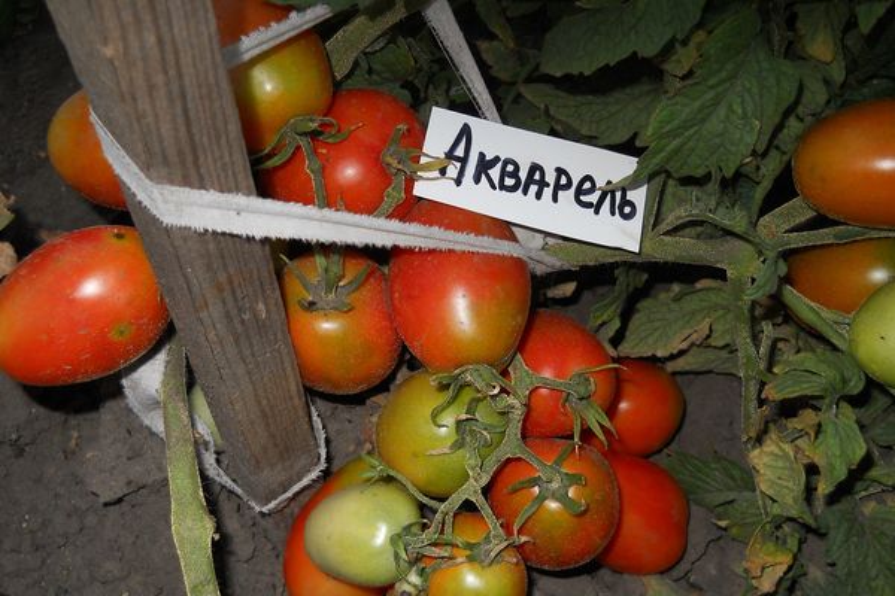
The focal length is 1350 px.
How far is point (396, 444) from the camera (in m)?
0.530
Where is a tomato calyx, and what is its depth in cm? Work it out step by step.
Location: (327, 282)
Edge pixels: (287, 268), (360, 286)
Size in the image = sqrt((360 - 287)^2 + (286 - 268)^2) = 75 px
Actual size: about 2.9 cm
Distance = focal length * actual size / size in the image = 1350 * 2.9 / 75 = 52.2 cm
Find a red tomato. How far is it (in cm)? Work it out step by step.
Location: (458, 294)
Edge pixels: (439, 203), (475, 362)
Size in the image = sqrt((475 - 439)^2 + (362 - 203)^2) = 163 px
Actual size: about 6.2 cm
Distance = focal length * actual size / size in the image = 1350 * 6.2 / 163 = 51.3 cm
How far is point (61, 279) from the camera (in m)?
0.499
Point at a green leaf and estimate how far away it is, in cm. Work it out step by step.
Location: (722, 105)
Edge pixels: (645, 176), (767, 46)
Size in the image = sqrt((767 - 645)^2 + (176 - 46)^2) = 178 px
Actual size: about 7.1 cm
Distance = focal length * actual size / size in the image = 1350 * 7.1 / 178 = 53.8 cm
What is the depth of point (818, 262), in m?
0.576
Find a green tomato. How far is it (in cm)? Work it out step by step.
Location: (428, 435)
Edge pixels: (382, 407), (484, 458)
Size in the image = sqrt((484 - 382)^2 + (458 - 407)^2) = 114 px
Actual size: about 4.4 cm
Distance = focal length * actual size / size in the image = 1350 * 4.4 / 114 = 52.1 cm
